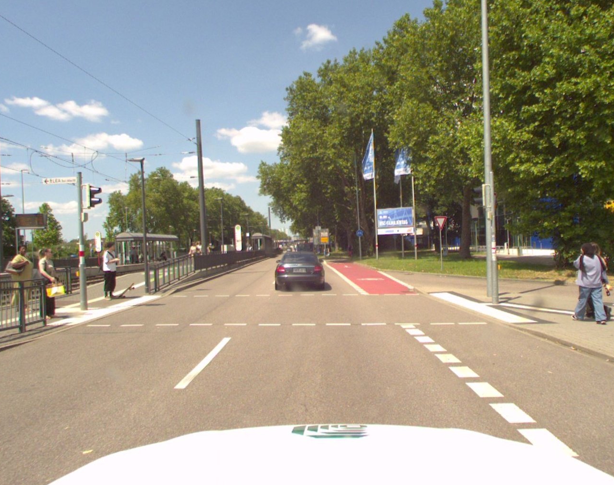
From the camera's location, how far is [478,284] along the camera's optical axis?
728 inches

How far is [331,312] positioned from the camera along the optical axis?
10773 mm

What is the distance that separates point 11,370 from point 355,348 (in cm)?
458

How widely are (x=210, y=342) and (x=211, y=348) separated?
0.44 metres

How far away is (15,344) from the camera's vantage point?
7.49 m

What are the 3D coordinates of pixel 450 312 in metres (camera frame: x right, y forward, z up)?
(3.34, 10.63, -1.61)

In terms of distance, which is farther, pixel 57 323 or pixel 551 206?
pixel 551 206

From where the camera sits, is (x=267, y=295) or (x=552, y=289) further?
(x=552, y=289)

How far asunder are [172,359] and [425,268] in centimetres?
2201

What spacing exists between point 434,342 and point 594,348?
2.23 metres

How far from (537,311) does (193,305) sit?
8769mm

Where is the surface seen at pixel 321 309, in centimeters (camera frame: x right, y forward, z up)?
(35, 1135, -163)

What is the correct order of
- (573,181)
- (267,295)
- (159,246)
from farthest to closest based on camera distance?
(159,246) > (573,181) > (267,295)

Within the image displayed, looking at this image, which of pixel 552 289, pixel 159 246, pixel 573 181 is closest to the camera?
pixel 552 289

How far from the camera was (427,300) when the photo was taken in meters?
13.0

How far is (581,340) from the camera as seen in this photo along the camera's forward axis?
6.92 meters

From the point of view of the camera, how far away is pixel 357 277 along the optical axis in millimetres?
23212

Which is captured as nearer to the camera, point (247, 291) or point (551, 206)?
point (247, 291)

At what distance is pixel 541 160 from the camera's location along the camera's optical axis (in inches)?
786

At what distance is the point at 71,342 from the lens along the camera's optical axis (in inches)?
303

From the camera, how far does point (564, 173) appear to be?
19448 mm

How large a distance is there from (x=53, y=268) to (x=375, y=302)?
8010 mm

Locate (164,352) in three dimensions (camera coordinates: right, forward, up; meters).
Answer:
(-2.10, 6.90, -1.61)
